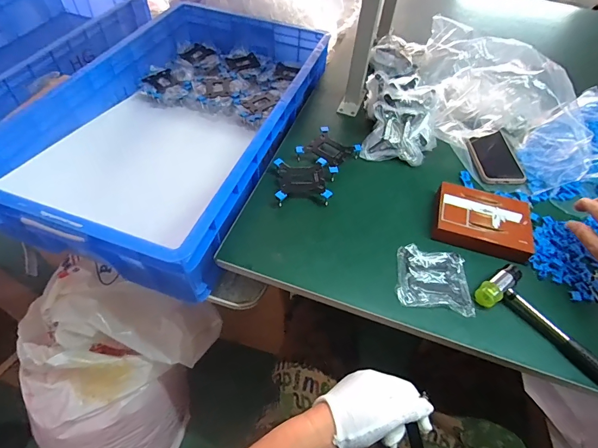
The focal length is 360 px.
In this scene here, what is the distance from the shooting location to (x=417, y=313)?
477 millimetres

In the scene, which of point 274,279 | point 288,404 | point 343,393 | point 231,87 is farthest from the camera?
point 231,87

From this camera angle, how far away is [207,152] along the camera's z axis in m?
0.79

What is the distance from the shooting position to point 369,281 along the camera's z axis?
0.51 m

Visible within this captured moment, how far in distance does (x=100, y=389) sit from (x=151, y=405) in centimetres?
14.0

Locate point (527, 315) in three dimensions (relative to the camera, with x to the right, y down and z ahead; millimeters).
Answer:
(306, 122, 476)

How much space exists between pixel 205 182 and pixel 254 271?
0.36 meters

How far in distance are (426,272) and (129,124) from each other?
0.65m

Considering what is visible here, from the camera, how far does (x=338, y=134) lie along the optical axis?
2.432 feet

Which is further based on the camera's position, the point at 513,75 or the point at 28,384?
the point at 28,384

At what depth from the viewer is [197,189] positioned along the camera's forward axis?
2.590 ft

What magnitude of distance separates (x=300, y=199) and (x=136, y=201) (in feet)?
1.22

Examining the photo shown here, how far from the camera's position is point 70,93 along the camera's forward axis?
685 millimetres

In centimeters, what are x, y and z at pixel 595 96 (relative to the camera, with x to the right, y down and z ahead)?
(65.6, -28.2, 76.4)

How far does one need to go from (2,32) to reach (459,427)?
64.63 inches

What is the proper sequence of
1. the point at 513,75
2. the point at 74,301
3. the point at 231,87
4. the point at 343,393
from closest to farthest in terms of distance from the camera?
1. the point at 343,393
2. the point at 513,75
3. the point at 74,301
4. the point at 231,87

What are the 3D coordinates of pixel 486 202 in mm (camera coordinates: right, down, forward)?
(299, -34, 560)

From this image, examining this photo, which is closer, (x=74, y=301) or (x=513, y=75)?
(x=513, y=75)

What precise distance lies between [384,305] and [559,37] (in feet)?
4.75

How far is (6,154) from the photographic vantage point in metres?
0.60

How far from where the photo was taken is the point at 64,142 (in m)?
0.69

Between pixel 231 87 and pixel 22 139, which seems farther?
pixel 231 87

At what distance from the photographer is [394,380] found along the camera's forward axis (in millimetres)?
424
